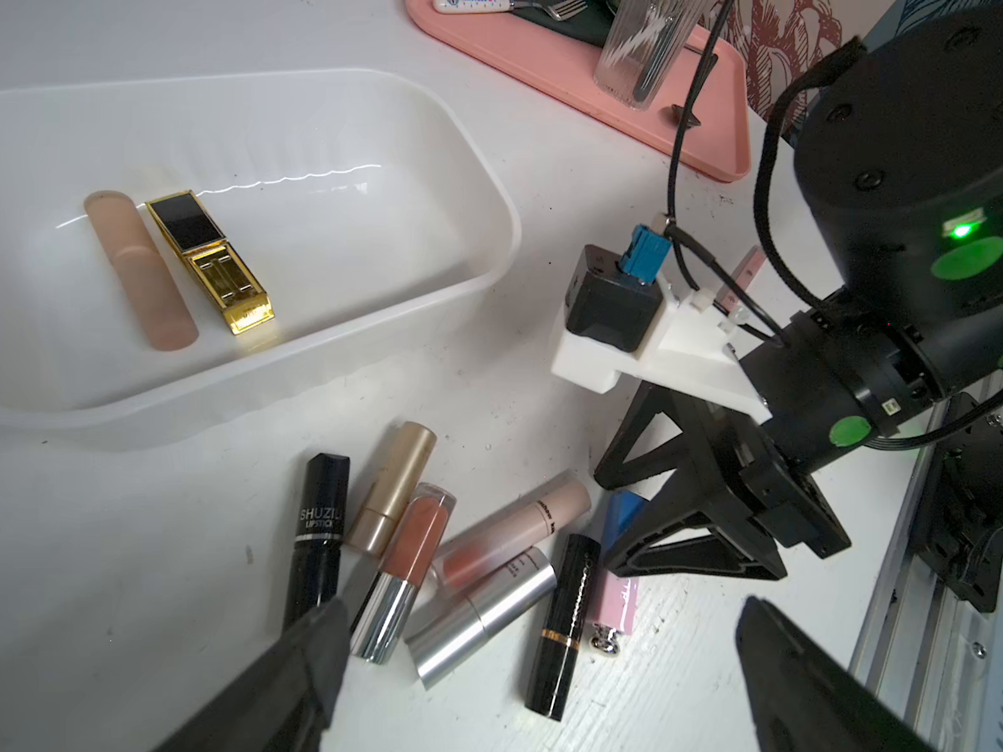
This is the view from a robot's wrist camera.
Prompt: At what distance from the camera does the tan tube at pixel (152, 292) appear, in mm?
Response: 217 millimetres from the camera.

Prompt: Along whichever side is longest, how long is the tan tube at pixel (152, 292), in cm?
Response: I'd say 9.2 centimetres.

